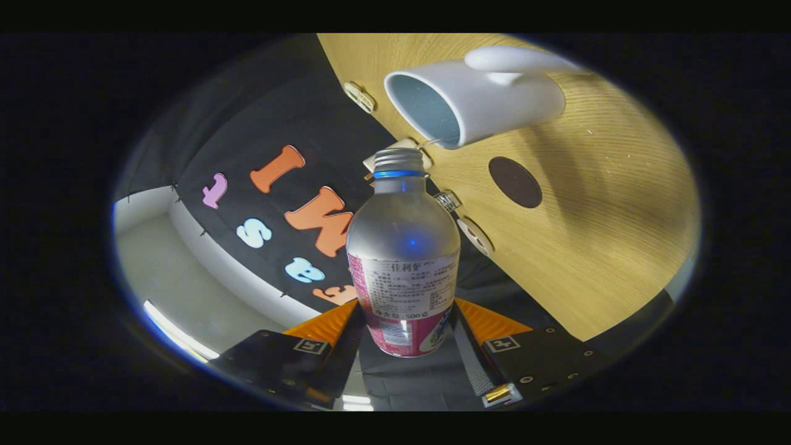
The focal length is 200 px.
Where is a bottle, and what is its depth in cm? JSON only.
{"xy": [403, 253], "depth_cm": 8.9}
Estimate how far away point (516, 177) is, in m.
0.18
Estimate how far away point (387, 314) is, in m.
0.10
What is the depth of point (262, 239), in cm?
75.0
